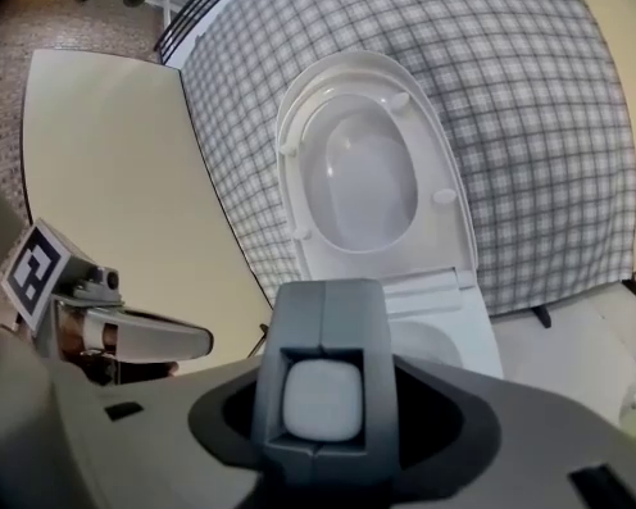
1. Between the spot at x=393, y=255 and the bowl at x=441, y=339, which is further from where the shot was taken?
spot at x=393, y=255
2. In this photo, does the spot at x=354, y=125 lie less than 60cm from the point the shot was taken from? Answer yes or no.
yes
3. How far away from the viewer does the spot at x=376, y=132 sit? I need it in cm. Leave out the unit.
35.8
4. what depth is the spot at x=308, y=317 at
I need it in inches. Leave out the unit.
3.0
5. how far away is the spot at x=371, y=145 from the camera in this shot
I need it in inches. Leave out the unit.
14.7
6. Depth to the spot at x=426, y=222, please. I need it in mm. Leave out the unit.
315
